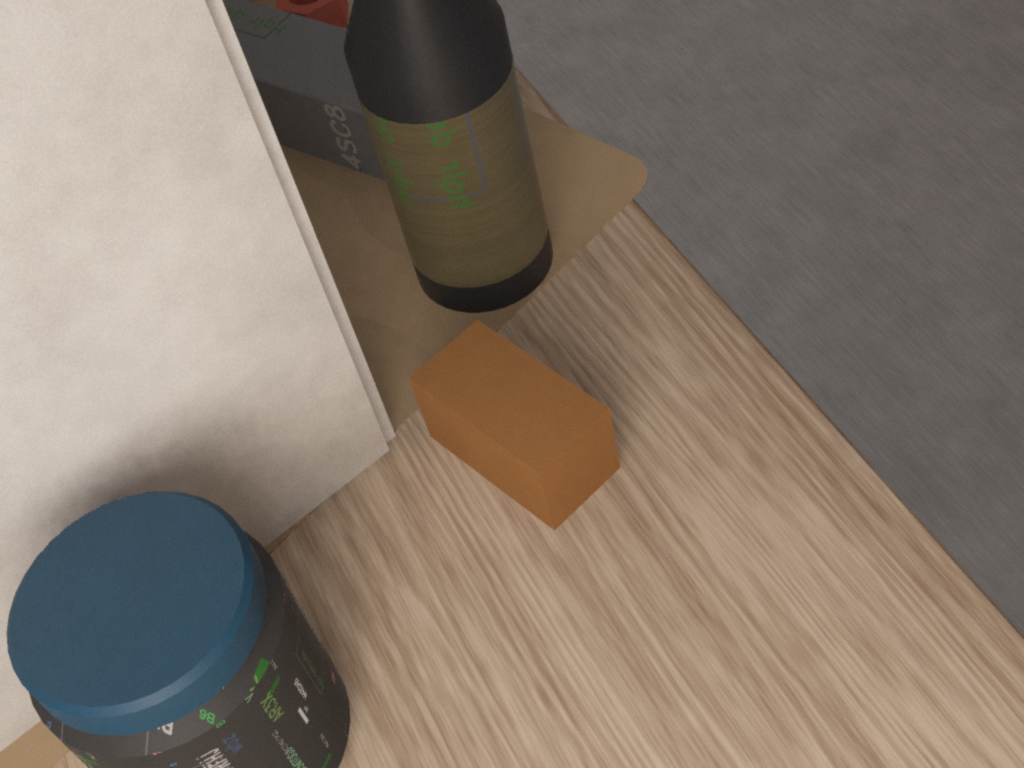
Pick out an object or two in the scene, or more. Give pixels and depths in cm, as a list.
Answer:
- block (517, 423): 45.5 cm

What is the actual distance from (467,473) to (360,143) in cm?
17.2

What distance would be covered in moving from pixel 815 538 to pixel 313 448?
174mm

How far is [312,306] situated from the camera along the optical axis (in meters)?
0.433

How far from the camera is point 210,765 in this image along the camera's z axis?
0.368 meters

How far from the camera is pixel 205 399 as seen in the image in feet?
1.390

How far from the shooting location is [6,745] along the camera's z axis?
0.449 m

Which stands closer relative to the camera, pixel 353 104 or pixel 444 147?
pixel 444 147

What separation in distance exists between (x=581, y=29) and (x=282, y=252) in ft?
4.230

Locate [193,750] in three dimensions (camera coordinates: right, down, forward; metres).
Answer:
(-0.085, 0.097, 0.359)

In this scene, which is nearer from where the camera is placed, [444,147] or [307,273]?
[307,273]

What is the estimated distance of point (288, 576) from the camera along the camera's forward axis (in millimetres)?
474

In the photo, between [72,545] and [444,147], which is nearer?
[72,545]

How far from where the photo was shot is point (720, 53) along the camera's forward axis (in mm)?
1560

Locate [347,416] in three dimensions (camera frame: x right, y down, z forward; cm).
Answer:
(-5.8, 1.1, 47.4)

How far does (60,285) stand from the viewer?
0.365 m

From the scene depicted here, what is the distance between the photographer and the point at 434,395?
1.537 ft

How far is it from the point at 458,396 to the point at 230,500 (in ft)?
0.279
